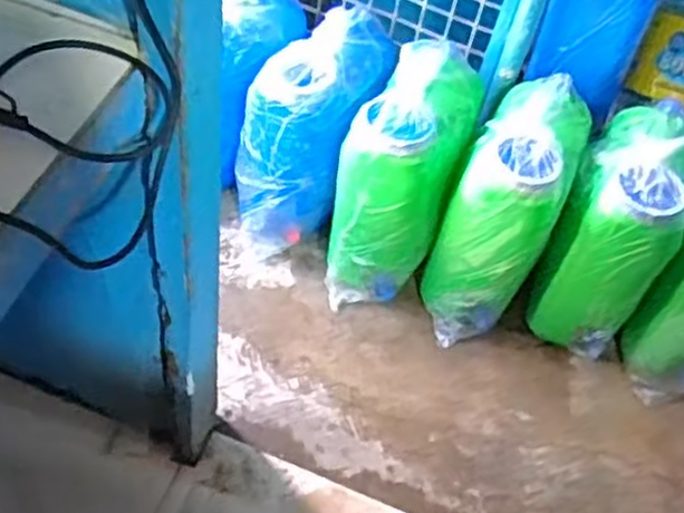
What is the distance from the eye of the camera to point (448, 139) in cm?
147.6

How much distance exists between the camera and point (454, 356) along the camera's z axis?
1645 millimetres

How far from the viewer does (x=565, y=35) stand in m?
1.58

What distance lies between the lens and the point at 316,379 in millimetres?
1568

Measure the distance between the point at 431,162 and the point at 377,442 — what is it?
0.51 metres

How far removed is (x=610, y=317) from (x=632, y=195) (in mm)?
294

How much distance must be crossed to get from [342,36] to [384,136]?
25.3 cm

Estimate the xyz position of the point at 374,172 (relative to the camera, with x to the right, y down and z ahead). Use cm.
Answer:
(5.5, -14.5, 143.1)

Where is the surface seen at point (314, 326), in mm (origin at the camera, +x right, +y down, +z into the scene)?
(-55, 138, 1635)

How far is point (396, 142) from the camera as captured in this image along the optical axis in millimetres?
1372

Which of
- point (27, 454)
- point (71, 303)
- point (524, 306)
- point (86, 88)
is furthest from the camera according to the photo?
point (524, 306)

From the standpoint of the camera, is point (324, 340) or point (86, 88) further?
point (324, 340)

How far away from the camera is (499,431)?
1.55 metres

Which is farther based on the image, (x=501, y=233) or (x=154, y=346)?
(x=501, y=233)

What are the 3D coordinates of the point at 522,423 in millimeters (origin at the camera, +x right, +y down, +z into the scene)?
(336, 311, 1561)

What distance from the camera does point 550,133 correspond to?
4.715 feet

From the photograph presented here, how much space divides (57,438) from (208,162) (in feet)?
2.19

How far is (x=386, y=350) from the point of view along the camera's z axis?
1611mm

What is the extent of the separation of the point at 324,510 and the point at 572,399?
0.54 meters

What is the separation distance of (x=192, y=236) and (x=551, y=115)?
0.78 meters

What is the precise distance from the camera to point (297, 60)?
143.3 cm

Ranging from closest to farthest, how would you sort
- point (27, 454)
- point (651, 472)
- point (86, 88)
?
1. point (86, 88)
2. point (27, 454)
3. point (651, 472)

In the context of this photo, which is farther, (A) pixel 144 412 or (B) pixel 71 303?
(A) pixel 144 412
